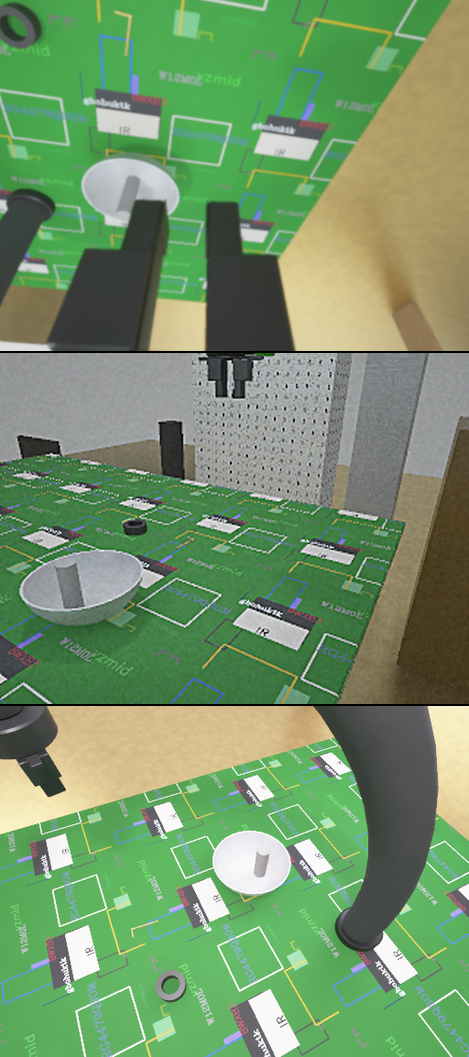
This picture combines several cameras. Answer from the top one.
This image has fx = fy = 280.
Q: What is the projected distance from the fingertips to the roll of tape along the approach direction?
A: 27.5 cm
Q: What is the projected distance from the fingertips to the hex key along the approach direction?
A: 28.4 cm
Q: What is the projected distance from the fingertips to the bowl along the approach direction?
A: 28.8 cm
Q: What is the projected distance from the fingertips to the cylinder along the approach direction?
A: 23.7 cm
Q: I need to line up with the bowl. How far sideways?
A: left 16.3 cm
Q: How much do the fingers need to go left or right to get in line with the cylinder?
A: left 12.7 cm
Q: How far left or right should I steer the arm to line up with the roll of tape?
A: left 24.7 cm
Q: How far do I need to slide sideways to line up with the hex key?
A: left 9.6 cm
